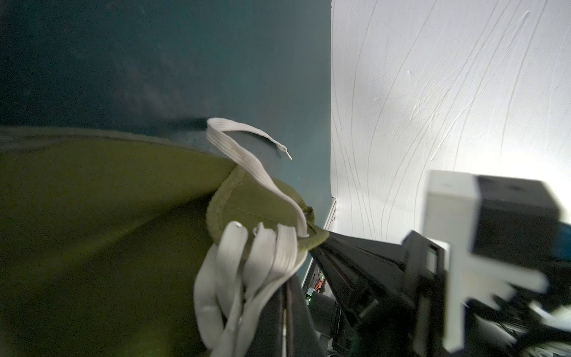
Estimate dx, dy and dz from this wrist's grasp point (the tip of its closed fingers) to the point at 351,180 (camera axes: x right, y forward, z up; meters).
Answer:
(0.199, 0.485, 0.033)

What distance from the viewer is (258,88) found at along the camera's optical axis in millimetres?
193

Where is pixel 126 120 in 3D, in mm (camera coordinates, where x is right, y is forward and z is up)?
(-77, 99, 24)

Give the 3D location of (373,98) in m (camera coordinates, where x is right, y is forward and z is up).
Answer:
(0.212, 0.471, 0.166)

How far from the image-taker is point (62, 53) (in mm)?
76

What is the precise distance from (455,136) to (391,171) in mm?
145

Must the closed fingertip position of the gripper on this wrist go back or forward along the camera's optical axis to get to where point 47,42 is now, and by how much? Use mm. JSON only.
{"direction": "back", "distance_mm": 23}

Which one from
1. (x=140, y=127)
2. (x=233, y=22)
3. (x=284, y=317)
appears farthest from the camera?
(x=233, y=22)

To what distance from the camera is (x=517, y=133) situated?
38.5 cm

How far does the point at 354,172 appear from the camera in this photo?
1.858ft

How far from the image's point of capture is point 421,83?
1.380ft

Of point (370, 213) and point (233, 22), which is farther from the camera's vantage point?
point (370, 213)

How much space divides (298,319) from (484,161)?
560mm

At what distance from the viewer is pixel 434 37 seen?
0.383 meters

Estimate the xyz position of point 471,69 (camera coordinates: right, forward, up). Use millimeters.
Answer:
(357, 377, 185)

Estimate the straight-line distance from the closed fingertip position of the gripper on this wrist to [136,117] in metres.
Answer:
0.108

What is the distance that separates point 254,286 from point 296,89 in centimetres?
24.8

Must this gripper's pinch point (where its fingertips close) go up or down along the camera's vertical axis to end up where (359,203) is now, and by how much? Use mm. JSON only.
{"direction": "down", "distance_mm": 33}

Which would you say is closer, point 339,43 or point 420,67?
point 420,67

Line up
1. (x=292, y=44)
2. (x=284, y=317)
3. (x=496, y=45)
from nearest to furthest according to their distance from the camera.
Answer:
(x=284, y=317)
(x=292, y=44)
(x=496, y=45)

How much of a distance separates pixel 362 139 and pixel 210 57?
0.460 m

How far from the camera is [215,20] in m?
0.137

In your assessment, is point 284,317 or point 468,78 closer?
point 284,317

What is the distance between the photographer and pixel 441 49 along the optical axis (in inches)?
15.17

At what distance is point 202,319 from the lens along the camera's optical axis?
0.088 m

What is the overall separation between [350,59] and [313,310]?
521 millimetres

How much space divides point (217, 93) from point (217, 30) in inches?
1.53
